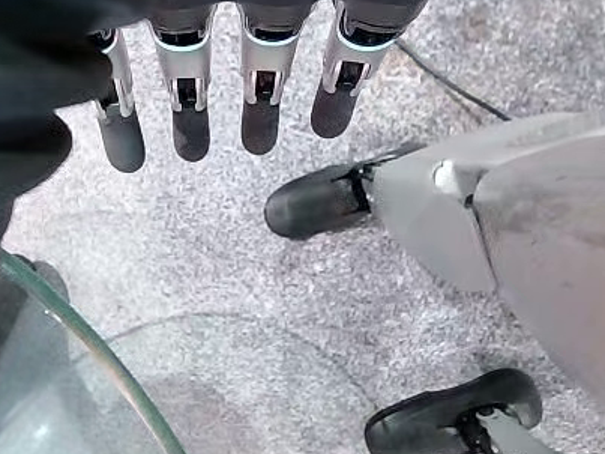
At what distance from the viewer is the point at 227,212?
0.560m

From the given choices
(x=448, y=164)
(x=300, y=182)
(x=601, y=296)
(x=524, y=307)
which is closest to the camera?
(x=601, y=296)

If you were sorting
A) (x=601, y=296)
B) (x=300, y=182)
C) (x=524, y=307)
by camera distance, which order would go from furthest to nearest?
(x=300, y=182) → (x=524, y=307) → (x=601, y=296)

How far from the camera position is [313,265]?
570mm

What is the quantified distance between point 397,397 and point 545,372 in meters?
0.163

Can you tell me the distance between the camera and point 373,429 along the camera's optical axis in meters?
0.578

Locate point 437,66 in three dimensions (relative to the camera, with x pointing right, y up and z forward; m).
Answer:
(0.141, 0.171, 0.563)

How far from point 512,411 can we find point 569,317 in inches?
17.47

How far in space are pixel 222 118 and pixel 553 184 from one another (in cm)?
44.9

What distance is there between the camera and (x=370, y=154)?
0.566 meters

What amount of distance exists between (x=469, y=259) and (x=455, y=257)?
0.036 feet

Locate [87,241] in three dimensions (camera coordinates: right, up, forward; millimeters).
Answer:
(-266, -17, 557)

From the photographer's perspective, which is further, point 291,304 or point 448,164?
point 291,304

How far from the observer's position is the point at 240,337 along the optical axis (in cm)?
57.6

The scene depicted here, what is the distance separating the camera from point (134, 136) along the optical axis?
13.3cm

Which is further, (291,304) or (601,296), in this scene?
(291,304)

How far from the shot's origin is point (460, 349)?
1.921 ft

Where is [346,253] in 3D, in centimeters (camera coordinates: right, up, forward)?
(4.9, -3.2, 57.3)

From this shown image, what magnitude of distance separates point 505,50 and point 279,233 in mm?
303

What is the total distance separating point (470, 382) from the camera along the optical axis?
570mm

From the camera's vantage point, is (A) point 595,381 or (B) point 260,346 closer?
(A) point 595,381

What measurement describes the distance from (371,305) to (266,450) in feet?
0.750

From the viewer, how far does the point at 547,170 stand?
15.6 cm
